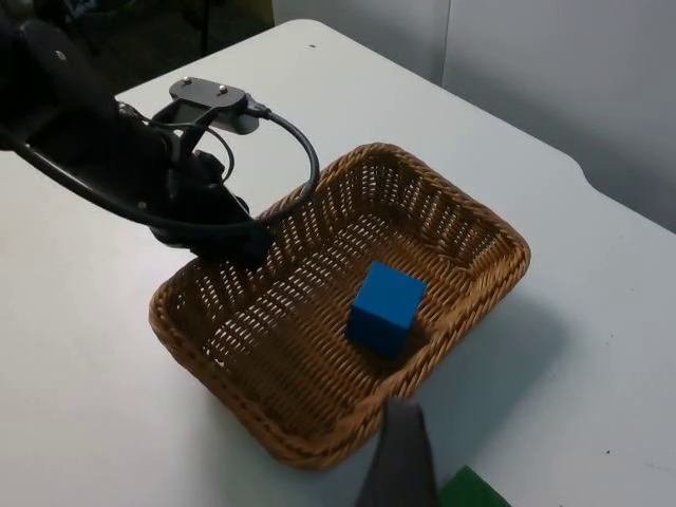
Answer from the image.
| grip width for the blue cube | 53 millimetres |
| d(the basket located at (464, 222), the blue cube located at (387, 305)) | 138 millimetres |
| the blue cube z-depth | 528 millimetres |
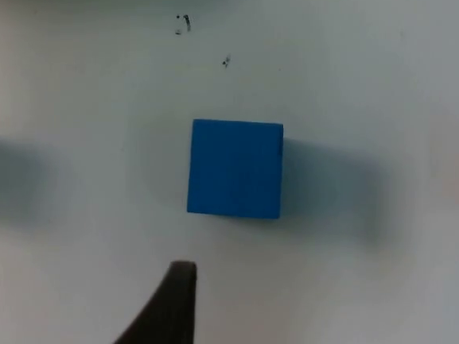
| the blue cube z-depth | 256 millimetres |
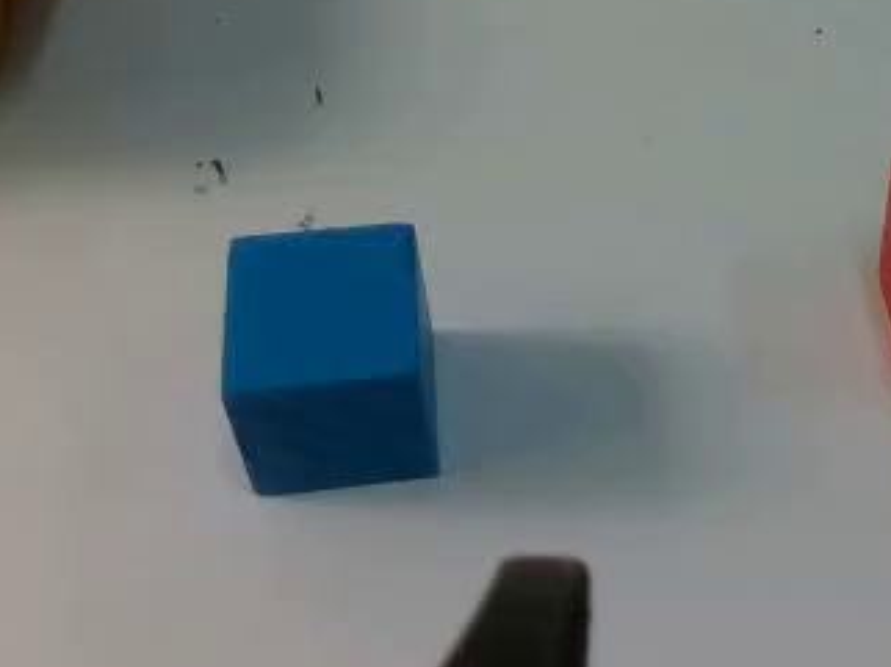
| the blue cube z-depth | 423 millimetres |
